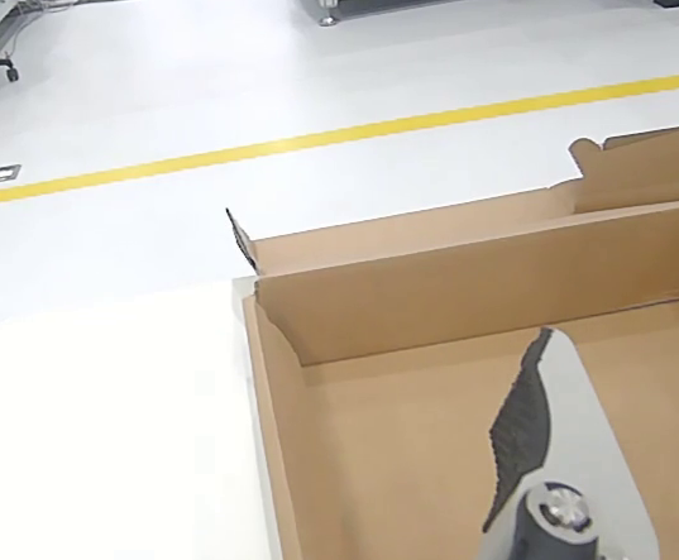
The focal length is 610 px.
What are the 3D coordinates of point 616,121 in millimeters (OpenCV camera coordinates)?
(855, -494, 2086)

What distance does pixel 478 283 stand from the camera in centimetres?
41.0

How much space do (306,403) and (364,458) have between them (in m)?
0.045

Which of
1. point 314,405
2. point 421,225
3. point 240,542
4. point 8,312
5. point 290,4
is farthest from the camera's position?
point 290,4

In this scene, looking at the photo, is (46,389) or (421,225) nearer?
(46,389)

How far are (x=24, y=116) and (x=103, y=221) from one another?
41.22 inches

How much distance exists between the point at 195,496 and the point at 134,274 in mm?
1354

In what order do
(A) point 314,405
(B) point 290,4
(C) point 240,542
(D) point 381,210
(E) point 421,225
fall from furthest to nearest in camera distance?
(B) point 290,4 → (D) point 381,210 → (E) point 421,225 → (A) point 314,405 → (C) point 240,542

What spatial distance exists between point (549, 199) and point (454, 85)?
183.5 cm

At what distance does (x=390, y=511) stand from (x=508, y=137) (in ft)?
6.204

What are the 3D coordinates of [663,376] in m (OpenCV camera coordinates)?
(0.188, 0.057, 0.390)

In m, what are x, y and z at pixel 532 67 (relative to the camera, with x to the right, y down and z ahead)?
(0.704, -0.784, 2.419)

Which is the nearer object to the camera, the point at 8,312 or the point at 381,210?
the point at 8,312

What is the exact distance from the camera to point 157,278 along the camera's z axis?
1592 mm

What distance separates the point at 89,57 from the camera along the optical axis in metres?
2.897

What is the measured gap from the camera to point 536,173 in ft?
6.190

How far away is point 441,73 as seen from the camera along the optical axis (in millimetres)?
2423

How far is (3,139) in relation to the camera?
2.296 meters

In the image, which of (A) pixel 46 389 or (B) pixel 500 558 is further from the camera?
(A) pixel 46 389

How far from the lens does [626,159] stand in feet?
1.767

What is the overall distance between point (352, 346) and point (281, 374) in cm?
8.3

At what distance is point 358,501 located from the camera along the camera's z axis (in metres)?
0.327

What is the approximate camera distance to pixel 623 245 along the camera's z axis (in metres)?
0.420
